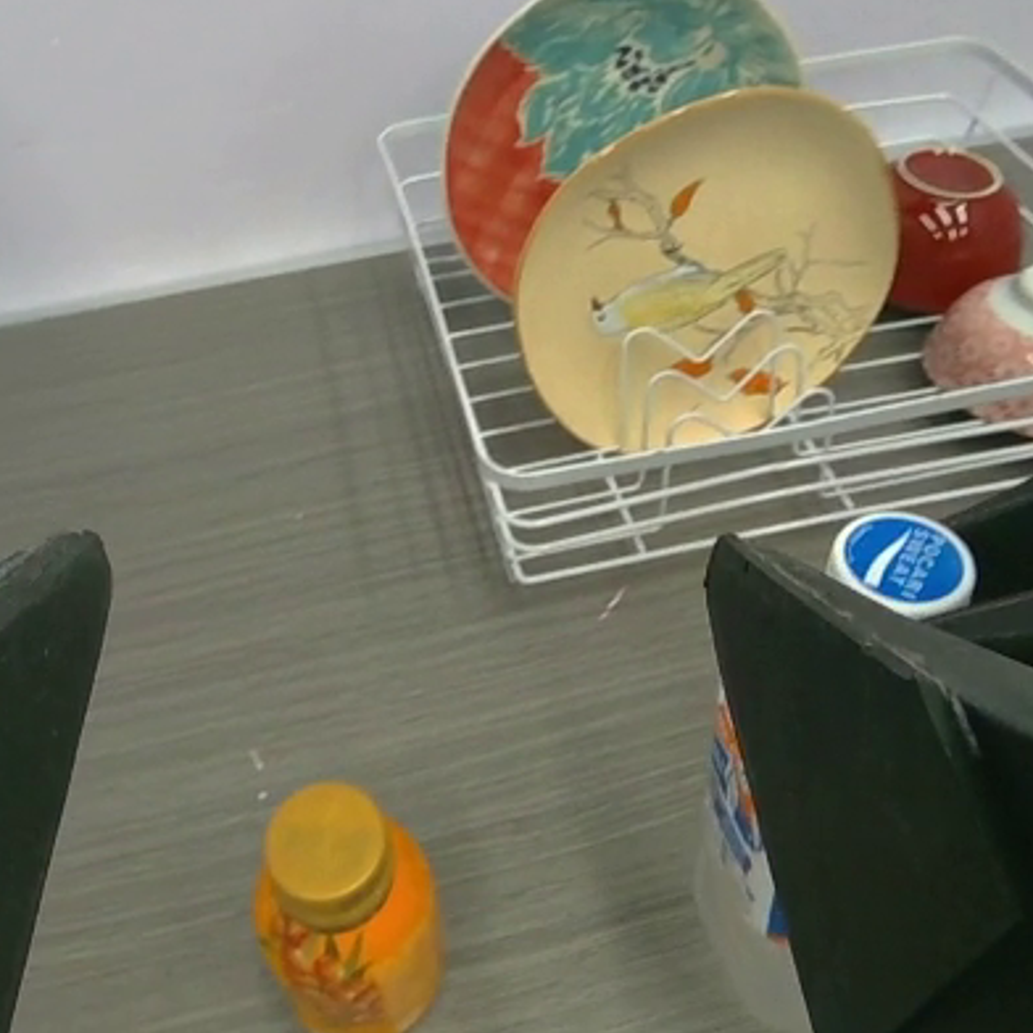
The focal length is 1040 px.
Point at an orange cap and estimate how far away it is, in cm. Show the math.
Location: (328, 839)
Endpoints: (264, 856), (391, 856)
Span in the image = 391 − 264 = 127 px
Real span ≈ 3.9 cm
Distance from the camera = focal length × real span ÷ span in the image = 1040 × 3.9 ÷ 127 = 31.9 cm
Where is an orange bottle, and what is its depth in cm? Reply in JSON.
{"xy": [349, 944], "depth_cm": 32.5}
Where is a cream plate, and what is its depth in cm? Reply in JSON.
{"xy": [720, 256], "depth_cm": 51.4}
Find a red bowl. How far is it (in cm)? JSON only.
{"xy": [952, 225], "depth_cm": 60.0}
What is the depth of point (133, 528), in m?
0.569
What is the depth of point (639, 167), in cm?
46.9
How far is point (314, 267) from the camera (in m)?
0.733
